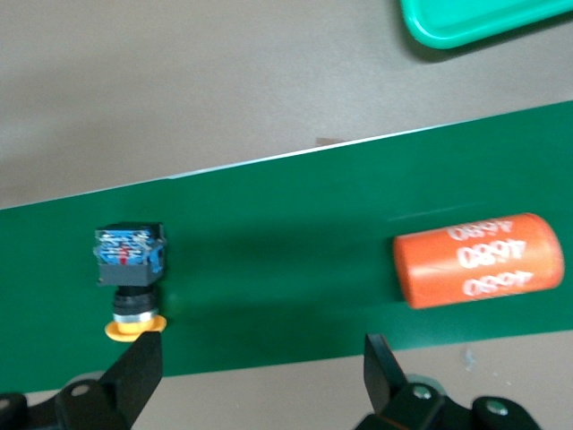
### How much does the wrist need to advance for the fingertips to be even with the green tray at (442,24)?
about 5.1 in

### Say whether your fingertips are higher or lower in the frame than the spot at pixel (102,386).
higher

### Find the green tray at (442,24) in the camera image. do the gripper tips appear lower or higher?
lower

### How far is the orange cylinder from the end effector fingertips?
about 5.6 in

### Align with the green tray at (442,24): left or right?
right

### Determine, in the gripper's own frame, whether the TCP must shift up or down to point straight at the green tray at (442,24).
up

